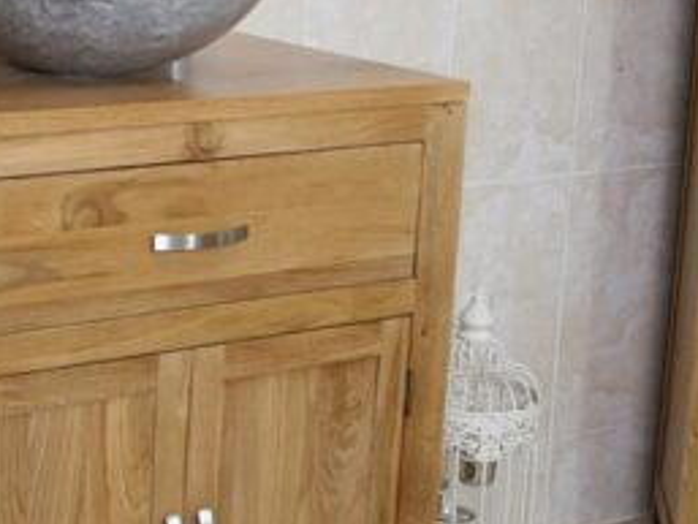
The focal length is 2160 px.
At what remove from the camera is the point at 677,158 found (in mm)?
3327

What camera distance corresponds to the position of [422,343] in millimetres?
2418

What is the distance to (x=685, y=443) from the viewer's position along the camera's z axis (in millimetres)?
3060

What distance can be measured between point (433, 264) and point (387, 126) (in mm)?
178

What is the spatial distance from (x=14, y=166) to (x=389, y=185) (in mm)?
480

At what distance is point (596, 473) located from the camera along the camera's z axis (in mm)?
3380

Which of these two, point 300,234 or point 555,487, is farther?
point 555,487

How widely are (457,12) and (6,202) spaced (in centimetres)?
114

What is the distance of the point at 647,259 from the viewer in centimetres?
334

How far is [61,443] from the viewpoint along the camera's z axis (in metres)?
2.13

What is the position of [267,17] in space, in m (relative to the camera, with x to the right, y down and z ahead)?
(-0.11, -0.32, 2.80)

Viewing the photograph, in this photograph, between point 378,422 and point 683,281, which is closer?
point 378,422

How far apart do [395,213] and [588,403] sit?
3.53 ft

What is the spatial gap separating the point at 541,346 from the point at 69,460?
125 cm

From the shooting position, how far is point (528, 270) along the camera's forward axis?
10.5 feet

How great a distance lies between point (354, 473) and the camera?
2.40m

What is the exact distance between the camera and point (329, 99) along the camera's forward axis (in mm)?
2246

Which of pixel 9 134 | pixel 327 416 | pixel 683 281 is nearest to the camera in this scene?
pixel 9 134

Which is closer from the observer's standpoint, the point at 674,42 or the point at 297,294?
the point at 297,294

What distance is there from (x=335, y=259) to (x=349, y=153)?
0.37 feet

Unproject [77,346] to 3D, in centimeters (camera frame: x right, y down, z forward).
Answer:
(-27, 8, 211)

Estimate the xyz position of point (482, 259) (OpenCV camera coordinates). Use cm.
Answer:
(19, 0, 314)

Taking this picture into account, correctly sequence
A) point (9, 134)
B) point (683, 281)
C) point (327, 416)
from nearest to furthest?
point (9, 134) → point (327, 416) → point (683, 281)
